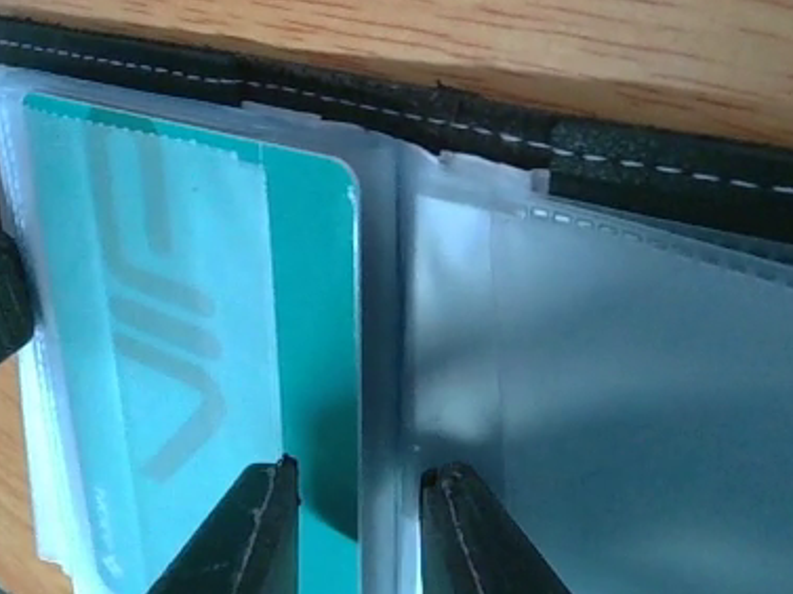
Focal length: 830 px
[request] Is the end effector positioned to the right of the teal-green credit card seen at x=198, y=260?
A. No B. Yes
[reply] B
[request] Which horizontal direction does the card holder seen at x=730, y=367 take toward the teal-green credit card seen at x=198, y=260 in this image, right or left?
A. right B. left
[reply] B
[request] would the gripper's fingertips end up beyond the teal-green credit card seen at x=198, y=260 after going 0.03 m forward?
A. Yes B. No
[reply] A
